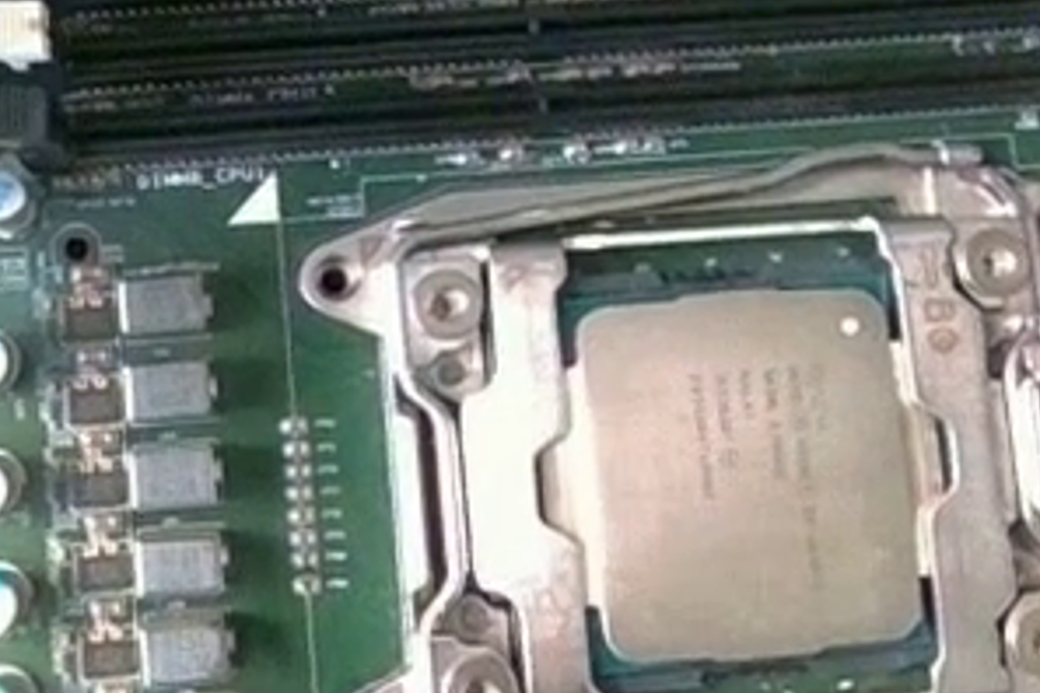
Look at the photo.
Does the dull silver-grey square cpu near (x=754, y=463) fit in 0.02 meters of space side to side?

nope

